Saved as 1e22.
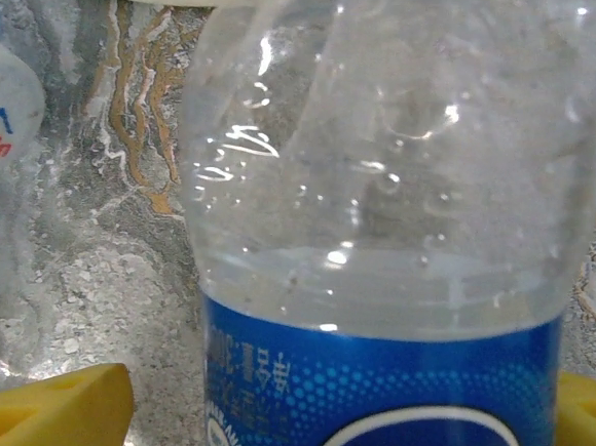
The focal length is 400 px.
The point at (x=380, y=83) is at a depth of 10.2cm.
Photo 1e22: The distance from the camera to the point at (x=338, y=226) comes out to 10.2cm.
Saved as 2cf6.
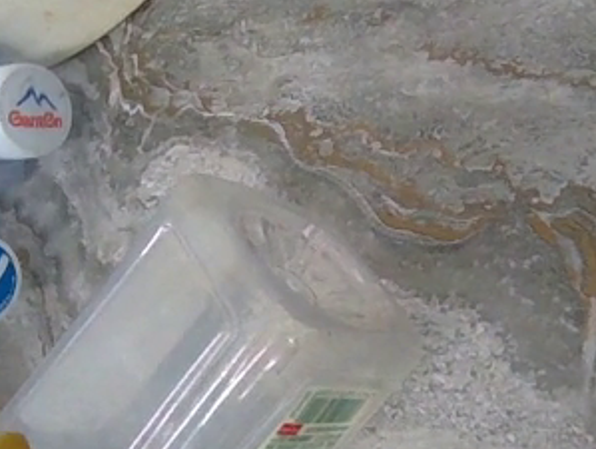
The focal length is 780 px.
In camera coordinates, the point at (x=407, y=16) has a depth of 23.5cm.
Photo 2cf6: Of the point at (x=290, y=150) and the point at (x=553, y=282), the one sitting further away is the point at (x=290, y=150).
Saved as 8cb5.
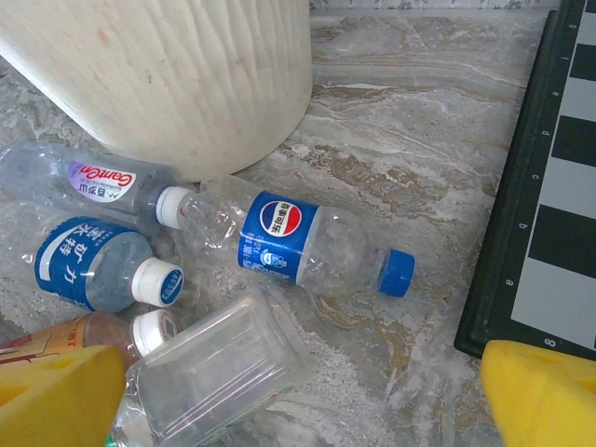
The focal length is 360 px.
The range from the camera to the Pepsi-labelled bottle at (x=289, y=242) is 22.7cm.
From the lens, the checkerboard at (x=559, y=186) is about 23.3cm away.
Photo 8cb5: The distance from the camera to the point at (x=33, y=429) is 6.5cm.
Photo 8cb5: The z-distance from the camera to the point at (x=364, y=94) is 34.9cm.
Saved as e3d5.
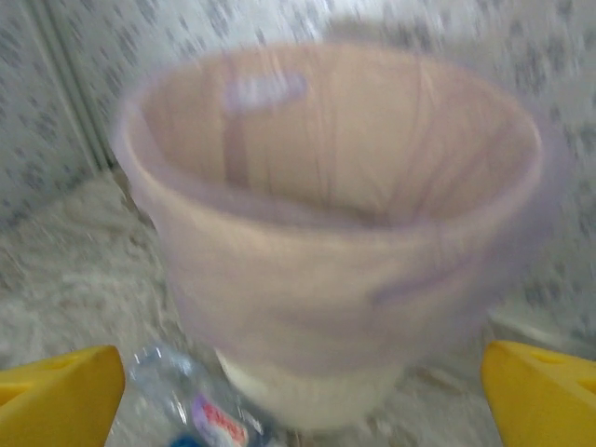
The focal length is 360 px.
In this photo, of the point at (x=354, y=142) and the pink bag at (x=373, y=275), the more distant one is the point at (x=354, y=142).
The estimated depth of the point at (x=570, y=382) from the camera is 6.8cm.
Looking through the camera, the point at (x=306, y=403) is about 29.7cm away.
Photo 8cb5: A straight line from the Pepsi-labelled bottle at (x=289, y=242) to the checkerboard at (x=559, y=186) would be 17.9cm long.
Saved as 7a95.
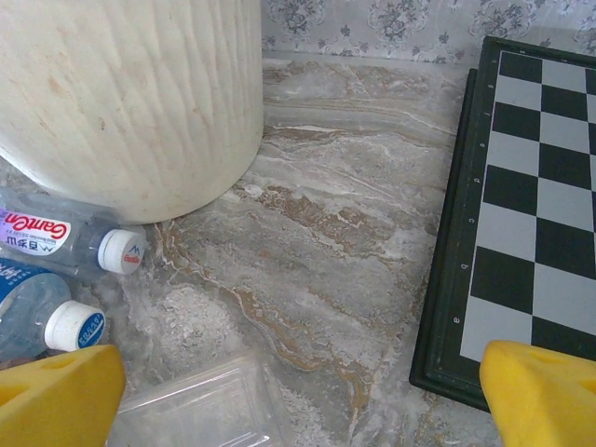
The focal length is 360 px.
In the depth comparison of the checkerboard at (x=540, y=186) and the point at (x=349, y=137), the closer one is the checkerboard at (x=540, y=186).
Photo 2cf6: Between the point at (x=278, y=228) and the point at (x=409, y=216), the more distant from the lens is the point at (x=409, y=216).
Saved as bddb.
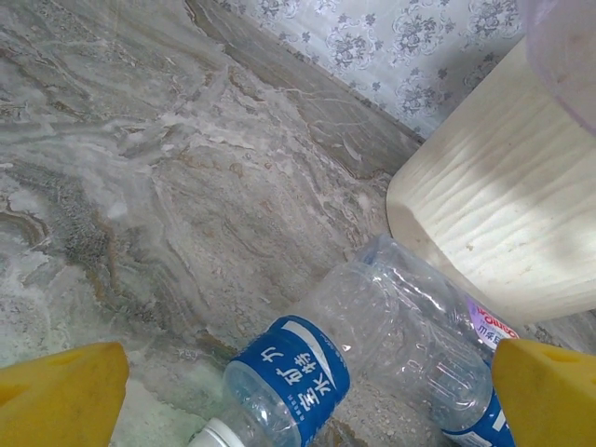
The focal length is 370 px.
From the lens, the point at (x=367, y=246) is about 31.0cm away.
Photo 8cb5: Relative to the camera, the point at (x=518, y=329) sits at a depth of 19.9cm.
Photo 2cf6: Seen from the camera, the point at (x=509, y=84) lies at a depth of 20.9cm.
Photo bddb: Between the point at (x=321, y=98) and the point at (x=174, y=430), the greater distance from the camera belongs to the point at (x=321, y=98).
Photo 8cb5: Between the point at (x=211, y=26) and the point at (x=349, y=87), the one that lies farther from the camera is the point at (x=349, y=87).
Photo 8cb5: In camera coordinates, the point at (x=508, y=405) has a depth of 8.3cm.
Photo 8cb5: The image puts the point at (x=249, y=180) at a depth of 32.1cm.
